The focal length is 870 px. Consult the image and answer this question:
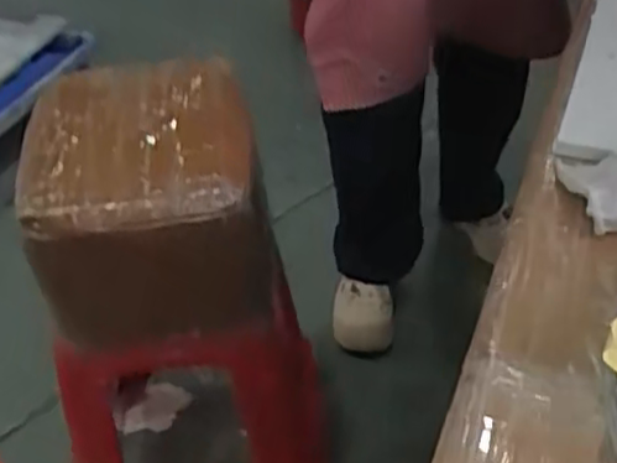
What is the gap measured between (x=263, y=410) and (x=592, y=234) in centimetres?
68.1

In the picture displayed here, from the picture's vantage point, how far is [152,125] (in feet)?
3.357

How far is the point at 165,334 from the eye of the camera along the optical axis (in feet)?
3.429

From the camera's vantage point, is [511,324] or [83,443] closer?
[511,324]

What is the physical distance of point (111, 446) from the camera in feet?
3.830

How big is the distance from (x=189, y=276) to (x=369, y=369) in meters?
0.611

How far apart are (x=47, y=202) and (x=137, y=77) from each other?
25.5cm

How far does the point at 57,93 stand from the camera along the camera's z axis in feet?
3.625

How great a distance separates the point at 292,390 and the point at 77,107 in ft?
1.499

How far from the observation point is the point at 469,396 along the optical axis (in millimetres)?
491

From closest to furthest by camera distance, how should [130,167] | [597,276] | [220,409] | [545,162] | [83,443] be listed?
[597,276]
[545,162]
[130,167]
[83,443]
[220,409]

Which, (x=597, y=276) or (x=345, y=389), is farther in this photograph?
(x=345, y=389)

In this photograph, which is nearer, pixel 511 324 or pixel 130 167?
pixel 511 324

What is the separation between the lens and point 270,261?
1.067 m

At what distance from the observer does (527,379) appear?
19.15 inches

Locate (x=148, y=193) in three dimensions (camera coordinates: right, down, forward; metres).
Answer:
(-0.169, -0.040, 0.929)

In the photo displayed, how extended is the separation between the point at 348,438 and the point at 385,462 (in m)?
0.061

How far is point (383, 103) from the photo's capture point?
1359 mm

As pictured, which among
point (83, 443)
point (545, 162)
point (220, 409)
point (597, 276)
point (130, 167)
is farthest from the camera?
point (220, 409)

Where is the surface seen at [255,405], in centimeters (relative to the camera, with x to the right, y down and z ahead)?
(-7.1, 23.3, 116.8)

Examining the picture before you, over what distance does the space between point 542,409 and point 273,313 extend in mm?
639

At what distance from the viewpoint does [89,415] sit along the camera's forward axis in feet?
3.679

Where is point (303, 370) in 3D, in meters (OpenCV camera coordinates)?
(-0.007, 0.188, 1.173)
